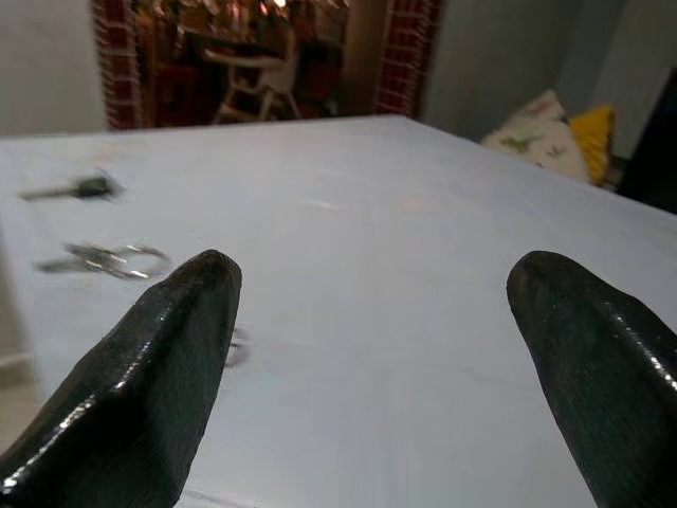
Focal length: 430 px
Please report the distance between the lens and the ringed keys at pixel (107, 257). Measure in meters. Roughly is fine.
0.34
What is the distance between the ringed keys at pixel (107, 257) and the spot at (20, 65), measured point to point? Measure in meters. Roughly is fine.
0.76
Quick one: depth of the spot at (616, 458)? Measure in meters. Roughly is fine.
0.07
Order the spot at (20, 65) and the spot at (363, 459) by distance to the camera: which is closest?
spot at (363, 459)
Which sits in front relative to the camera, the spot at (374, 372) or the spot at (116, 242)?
spot at (374, 372)
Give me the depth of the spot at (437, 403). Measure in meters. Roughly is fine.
0.25
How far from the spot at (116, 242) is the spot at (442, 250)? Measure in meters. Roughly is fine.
0.29
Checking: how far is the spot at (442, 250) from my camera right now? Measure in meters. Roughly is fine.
0.42
